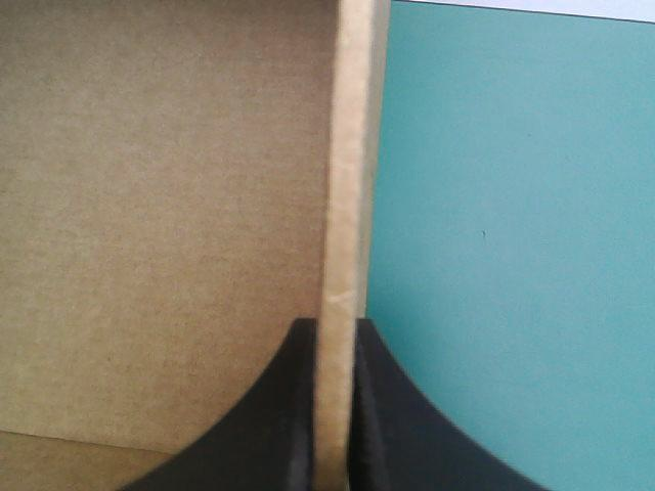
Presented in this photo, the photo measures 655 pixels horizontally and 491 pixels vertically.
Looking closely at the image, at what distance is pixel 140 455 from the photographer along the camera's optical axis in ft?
0.617

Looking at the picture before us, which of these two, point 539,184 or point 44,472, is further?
point 539,184

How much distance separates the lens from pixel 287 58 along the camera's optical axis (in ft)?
0.619

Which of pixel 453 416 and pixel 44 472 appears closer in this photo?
pixel 44 472

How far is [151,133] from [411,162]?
266 mm

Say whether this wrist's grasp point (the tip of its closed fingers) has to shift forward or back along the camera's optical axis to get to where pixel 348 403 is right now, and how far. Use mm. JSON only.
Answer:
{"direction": "back", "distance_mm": 37}

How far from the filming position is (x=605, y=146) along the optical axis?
39.3 centimetres

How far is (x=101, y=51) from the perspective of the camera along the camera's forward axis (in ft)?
0.642

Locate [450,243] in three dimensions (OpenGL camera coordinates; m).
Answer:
(0.095, -0.017, -0.385)

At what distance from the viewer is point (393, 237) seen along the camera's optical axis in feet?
1.301

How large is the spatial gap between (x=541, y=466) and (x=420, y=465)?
0.306m

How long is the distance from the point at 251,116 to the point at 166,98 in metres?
0.033

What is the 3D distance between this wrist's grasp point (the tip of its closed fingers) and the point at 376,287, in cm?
26.4

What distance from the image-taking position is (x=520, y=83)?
0.429 metres

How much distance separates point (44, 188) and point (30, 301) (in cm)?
4.4

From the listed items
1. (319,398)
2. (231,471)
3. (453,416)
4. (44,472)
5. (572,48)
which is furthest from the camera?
(572,48)

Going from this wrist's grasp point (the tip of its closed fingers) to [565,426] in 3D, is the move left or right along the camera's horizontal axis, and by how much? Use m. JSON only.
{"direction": "right", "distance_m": 0.150}

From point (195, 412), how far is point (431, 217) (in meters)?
0.256

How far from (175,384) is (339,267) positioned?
13.4 centimetres

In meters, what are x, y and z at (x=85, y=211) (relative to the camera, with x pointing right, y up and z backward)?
(-0.093, 0.004, -0.196)

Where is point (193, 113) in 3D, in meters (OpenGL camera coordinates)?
(-0.050, 0.041, -0.192)

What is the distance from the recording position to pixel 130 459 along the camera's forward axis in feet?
0.609

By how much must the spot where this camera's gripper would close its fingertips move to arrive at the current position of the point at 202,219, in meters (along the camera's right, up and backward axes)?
(-0.048, 0.033, -0.068)

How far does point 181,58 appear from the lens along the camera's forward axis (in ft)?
0.631

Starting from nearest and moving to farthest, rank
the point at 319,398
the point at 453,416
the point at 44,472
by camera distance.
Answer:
the point at 319,398 → the point at 44,472 → the point at 453,416

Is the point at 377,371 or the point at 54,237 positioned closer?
the point at 377,371

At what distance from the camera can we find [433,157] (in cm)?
41.8
